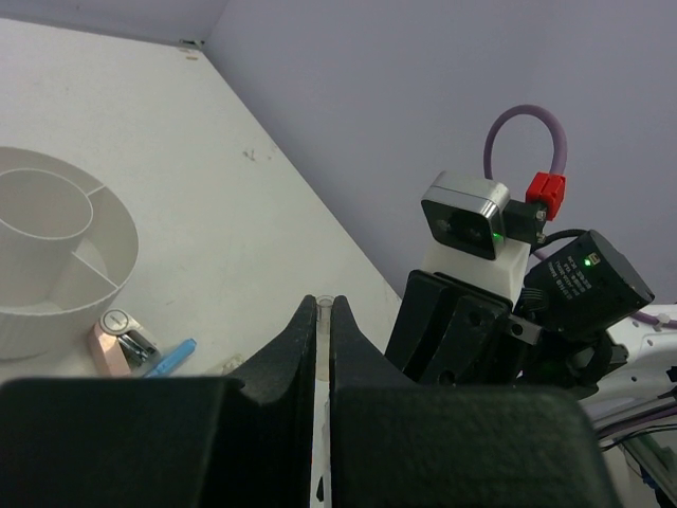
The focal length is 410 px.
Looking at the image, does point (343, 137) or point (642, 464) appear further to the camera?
point (642, 464)

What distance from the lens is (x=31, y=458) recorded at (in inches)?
1.20

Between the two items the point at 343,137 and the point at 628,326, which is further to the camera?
the point at 343,137

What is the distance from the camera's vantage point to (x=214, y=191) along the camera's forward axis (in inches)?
23.38

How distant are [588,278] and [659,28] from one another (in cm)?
50.1

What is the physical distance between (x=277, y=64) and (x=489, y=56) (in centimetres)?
39.3

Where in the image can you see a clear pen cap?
(325, 309)

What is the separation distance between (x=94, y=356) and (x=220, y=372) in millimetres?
118

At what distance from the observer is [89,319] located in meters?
0.312

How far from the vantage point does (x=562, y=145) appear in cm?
23.1

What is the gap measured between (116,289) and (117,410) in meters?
0.315

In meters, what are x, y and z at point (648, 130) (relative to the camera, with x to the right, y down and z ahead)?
(0.428, -0.178, 0.574)

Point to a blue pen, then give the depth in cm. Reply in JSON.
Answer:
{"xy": [175, 359], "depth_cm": 38.6}

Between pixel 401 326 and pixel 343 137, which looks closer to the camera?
pixel 401 326

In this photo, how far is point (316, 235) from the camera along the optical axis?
705mm

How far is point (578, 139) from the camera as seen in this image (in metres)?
0.614

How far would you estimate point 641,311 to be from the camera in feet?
1.203

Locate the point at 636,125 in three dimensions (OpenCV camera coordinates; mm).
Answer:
(414, -187, 579)

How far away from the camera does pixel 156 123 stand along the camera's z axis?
23.38 inches
